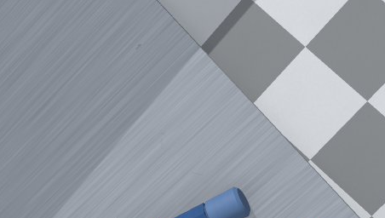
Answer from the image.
Looking through the camera, the point at (328, 70) is about 192 mm away.
Along the camera's viewing axis, the point at (383, 154) is 190 mm out.
The distance from the point at (380, 72) to the point at (299, 42) is 26 mm.
The point at (373, 132) lies at roughly 190 mm from the camera.
The vector from the point at (373, 132) to the point at (383, 154) has a length of 8 mm.
